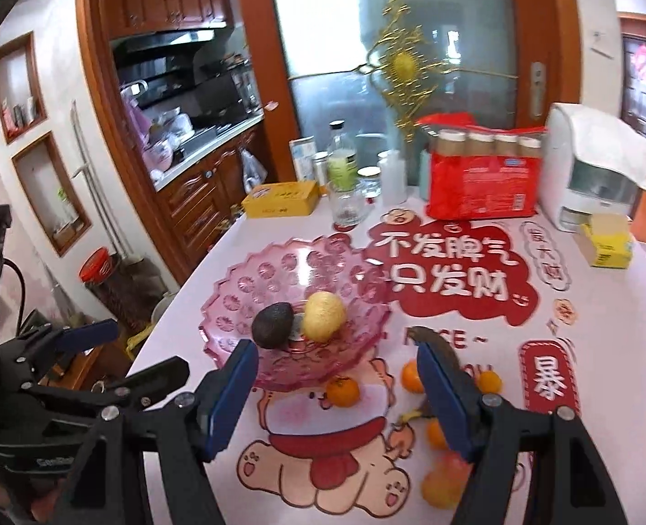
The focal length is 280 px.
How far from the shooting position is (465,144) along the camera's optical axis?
1.523 ft

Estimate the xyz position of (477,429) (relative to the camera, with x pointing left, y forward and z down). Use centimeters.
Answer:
(-4.3, 5.9, 4.6)

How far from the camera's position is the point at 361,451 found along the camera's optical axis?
0.877ft

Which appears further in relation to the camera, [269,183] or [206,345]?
[269,183]

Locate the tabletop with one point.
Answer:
(633, 321)

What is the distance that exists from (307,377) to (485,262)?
1.252 feet

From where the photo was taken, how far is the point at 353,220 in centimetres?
61.4

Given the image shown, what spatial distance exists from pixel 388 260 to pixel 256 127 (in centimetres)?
193.3

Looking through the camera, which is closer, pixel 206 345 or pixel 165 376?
pixel 165 376

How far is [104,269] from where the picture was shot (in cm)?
100.8

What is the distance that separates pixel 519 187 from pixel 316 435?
0.615 m

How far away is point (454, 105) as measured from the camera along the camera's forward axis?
0.562 metres

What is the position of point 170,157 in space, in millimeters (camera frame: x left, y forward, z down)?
(828, 1268, -566)

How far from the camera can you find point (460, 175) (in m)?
0.494

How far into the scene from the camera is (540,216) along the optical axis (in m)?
0.533

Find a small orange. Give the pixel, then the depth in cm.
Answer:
(343, 389), 30.4 cm

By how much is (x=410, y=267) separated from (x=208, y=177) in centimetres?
146.8

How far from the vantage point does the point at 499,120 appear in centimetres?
54.3

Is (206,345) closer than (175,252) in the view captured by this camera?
Yes
